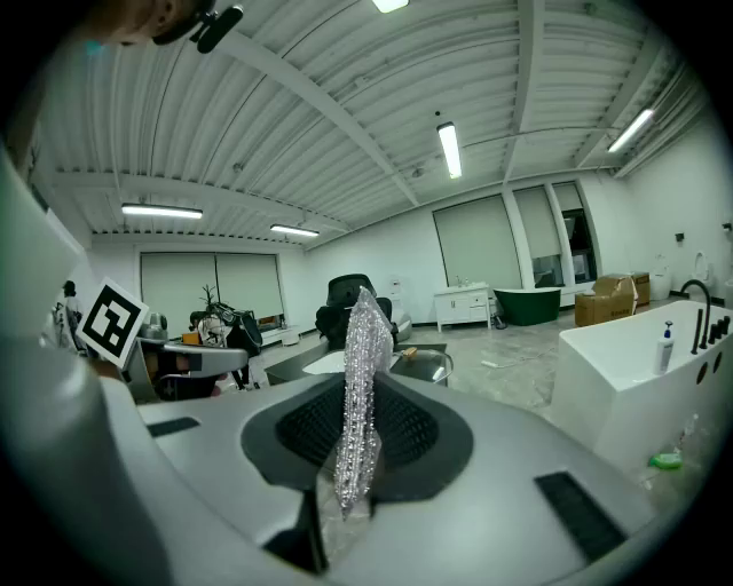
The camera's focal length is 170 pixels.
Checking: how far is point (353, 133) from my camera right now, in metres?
roughly 1.480 metres
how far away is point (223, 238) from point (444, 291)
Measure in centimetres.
roughly 519.2 centimetres
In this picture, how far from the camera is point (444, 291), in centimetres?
roughly 314.2 centimetres
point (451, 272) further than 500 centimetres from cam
no
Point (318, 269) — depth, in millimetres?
roughly 5390 millimetres
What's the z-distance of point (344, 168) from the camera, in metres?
roughly 2.326 metres
